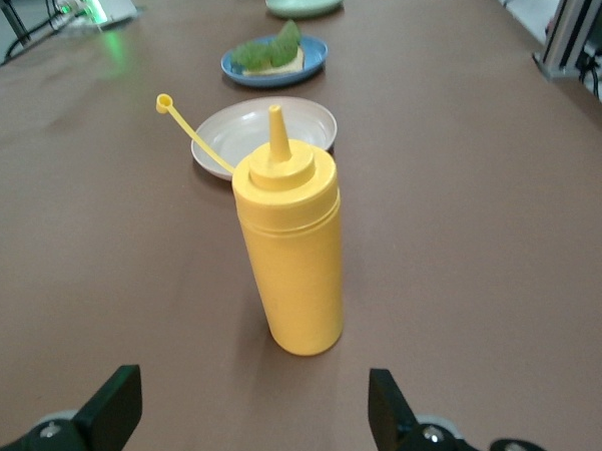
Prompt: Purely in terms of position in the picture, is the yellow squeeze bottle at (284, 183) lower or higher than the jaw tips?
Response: higher

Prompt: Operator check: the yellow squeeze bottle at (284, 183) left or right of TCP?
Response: right

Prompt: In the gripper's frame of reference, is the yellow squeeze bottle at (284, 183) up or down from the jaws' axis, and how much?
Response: 3.2 inches up

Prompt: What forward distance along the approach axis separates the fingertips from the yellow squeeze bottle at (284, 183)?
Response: 2.0 inches

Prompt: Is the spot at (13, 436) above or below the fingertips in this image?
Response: below

